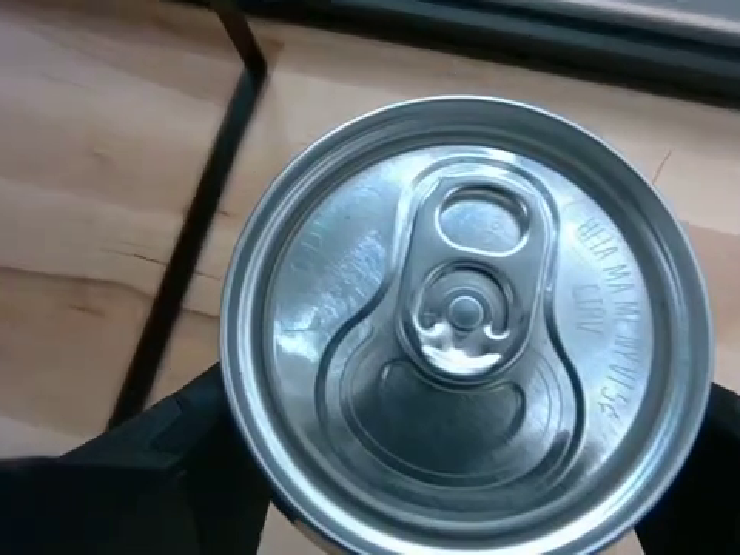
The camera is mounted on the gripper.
- Tell me how far into the scene the silver-topped can seen at (467, 316) sits, measured from the camera. Round it. Tell me briefly.
- About 6 cm from the camera.
- Report the depth value at the spot at pixel (261, 145). Round it. Tell me briefly.
- Close to 21 cm.
- How far is the spot at pixel (198, 461) from me, looking through this camera? Round it. Tell me briefly.
- It's roughly 6 cm from the lens.
- Which is more close to camera, the spot at pixel (256, 74) or the spot at pixel (335, 201)? Tell me briefly.
- That's the spot at pixel (335, 201).
- What is the distance between the camera and the spot at pixel (417, 30)? Round it. Tell me briefly.
- 20 cm or so.
